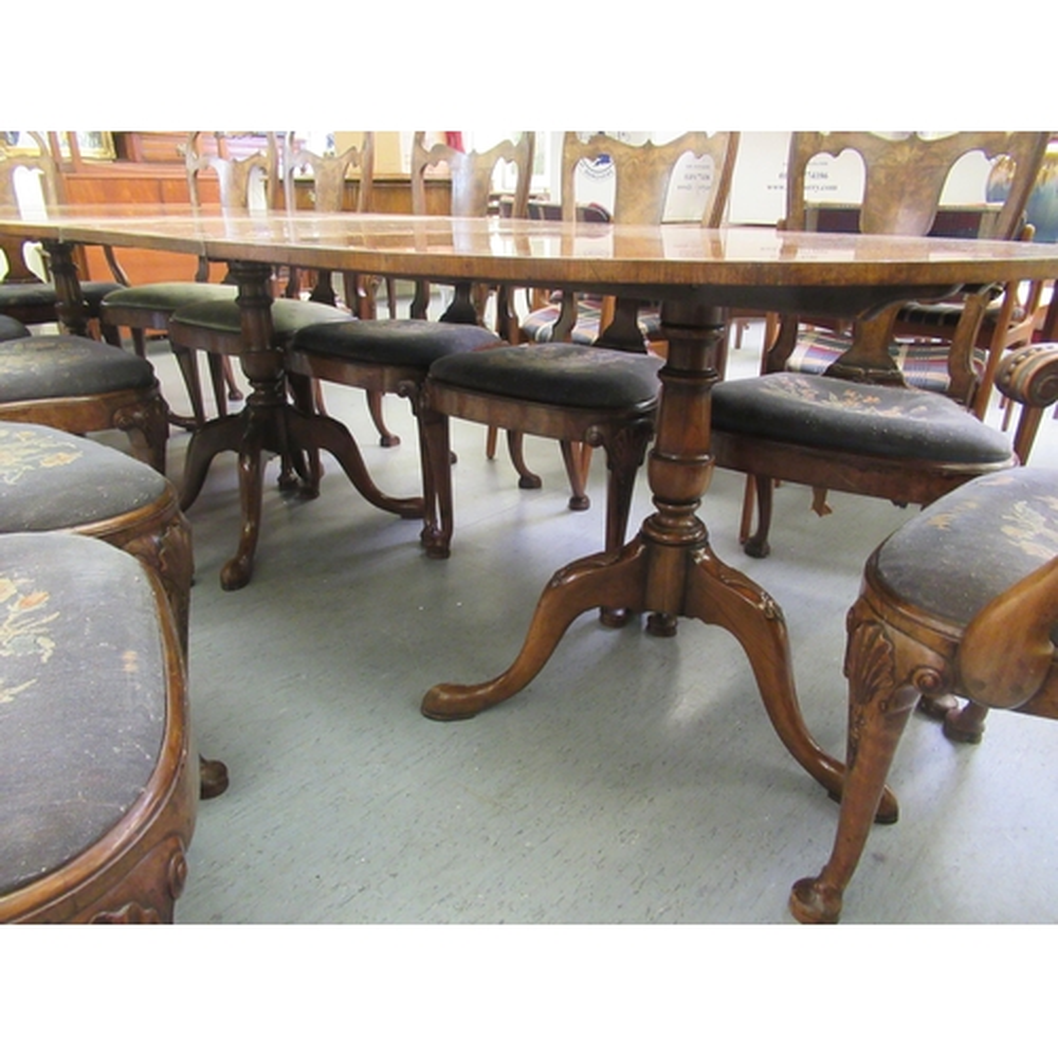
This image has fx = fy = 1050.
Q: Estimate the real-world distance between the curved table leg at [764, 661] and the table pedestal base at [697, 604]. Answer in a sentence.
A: Measured point to point, the curved table leg at [764, 661] and the table pedestal base at [697, 604] are 0.13 metres apart.
